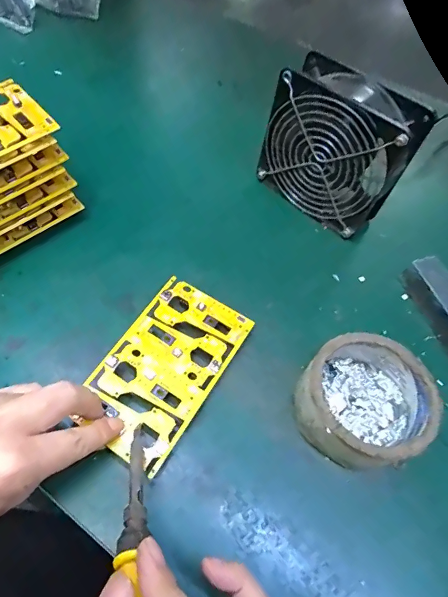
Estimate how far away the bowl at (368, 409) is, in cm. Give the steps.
Edges: (293, 401), (442, 401)
Actual size ≈ 10.7 cm
Size in the image = 442 − 293 = 149 px
Focal length ≈ 410 px
Distance = focal length × actual size ÷ size in the image = 410 × 10.7 ÷ 149 = 29.4 cm
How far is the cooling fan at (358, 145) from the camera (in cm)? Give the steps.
Edges: (279, 77), (410, 162)
Actual size ≈ 14.1 cm
Size in the image = √((410 − 279)² + (162 − 77)²) = 156 px
Distance = focal length × actual size ÷ size in the image = 410 × 14.1 ÷ 156 = 37.1 cm
